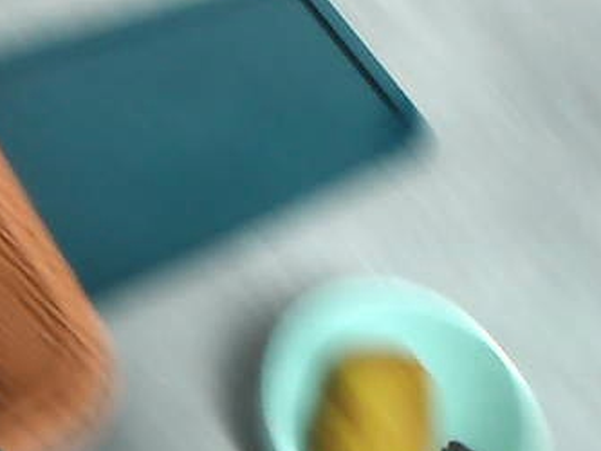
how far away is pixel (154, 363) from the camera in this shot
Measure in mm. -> 374 millimeters
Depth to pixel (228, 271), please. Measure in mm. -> 414 millimeters
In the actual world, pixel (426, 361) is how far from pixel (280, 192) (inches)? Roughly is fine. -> 5 inches
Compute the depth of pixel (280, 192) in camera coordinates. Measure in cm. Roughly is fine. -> 45 centimeters
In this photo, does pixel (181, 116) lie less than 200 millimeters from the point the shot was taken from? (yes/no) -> no
